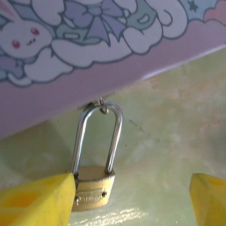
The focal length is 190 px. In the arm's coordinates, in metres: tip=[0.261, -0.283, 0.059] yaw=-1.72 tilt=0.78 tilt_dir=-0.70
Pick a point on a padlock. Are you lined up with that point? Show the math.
Padlock: at (92, 187)
Going straight down, the gripper lands at: (113, 163)
Offset right in the image: about -0.013 m
Offset up in the image: about -0.013 m
Image right, in the arm's axes = (cos(yaw), sin(yaw)) = (cos(-1.72), sin(-1.72)) = (-0.149, -0.989)
Image up, in the arm's axes = (-sin(yaw), cos(yaw)) = (0.989, -0.149)
Move = offset right * image right + offset up * image up = -0.013 * (-0.149, -0.989) + (-0.013) * (0.989, -0.149) = (-0.011, 0.015) m
Target = tip + move = (0.261, -0.283) + (-0.011, 0.015) = (0.250, -0.268) m
Length of the move = sqrt((-0.011)^2 + 0.015^2) = 0.019 m
Lined up (within 0.02 m)? 0.019 < 0.02, so yes
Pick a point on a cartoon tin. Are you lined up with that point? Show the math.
Cartoon tin: at (73, 70)
Going straight down, the gripper lands at: (113, 163)
Offset right in the image: about -0.036 m
Offset up in the image: about 0.037 m
Image right, in the arm's axes = (cos(yaw), sin(yaw)) = (cos(-1.72), sin(-1.72)) = (-0.149, -0.989)
Image up, in the arm's axes = (-sin(yaw), cos(yaw)) = (0.989, -0.149)
Move = offset right * image right + offset up * image up = -0.036 * (-0.149, -0.989) + 0.037 * (0.989, -0.149) = (0.042, 0.030) m
Target = tip + move = (0.261, -0.283) + (0.042, 0.030) = (0.303, -0.253) m
Length of the move = sqrt(0.042^2 + 0.030^2) = 0.052 m
Lined up (within 0.02 m)? 0.052 >= 0.02, so no
